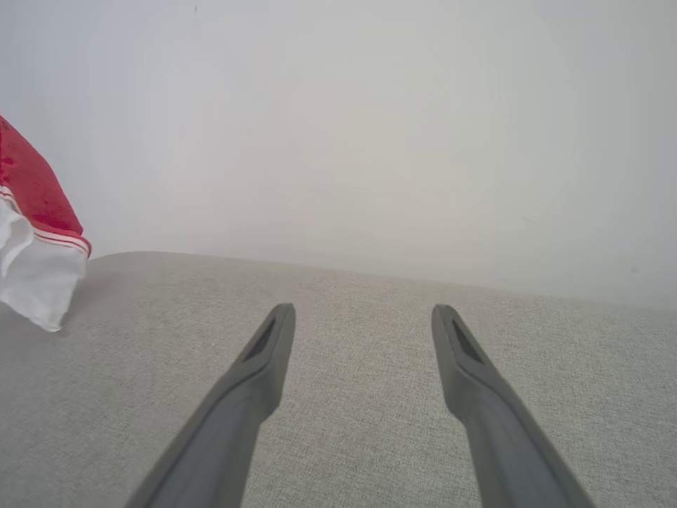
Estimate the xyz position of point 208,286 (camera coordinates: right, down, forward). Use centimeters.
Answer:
(-15.2, 3.9, 42.0)

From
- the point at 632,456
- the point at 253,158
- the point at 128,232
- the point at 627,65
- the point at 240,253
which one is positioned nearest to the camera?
the point at 632,456

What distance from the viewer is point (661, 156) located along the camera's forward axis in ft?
1.29

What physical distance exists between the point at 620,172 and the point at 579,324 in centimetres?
25.0

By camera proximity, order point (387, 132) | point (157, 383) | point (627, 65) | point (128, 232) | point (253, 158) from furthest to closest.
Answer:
point (128, 232)
point (253, 158)
point (387, 132)
point (627, 65)
point (157, 383)

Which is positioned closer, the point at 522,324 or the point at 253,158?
the point at 522,324

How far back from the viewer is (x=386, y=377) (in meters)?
0.26

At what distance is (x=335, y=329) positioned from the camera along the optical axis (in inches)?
12.41

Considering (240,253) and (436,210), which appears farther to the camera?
(240,253)

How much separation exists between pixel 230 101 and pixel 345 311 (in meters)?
0.42

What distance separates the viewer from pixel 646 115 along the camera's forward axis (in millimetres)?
382

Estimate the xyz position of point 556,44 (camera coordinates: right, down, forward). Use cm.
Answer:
(25.3, -24.3, 38.5)

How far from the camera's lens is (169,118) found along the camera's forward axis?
0.64 metres

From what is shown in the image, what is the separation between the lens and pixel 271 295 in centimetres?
38.7

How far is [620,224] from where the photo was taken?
0.44m

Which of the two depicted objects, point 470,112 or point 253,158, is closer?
point 470,112

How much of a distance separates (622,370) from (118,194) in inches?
36.00

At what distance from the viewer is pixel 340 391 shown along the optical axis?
25.0cm

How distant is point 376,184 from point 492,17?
25.8 cm

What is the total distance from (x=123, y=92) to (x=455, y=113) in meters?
0.60

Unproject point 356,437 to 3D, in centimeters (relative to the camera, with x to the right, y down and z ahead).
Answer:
(1.1, 11.3, 21.6)

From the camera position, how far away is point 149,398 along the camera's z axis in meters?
0.27

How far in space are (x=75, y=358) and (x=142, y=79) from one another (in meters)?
0.52
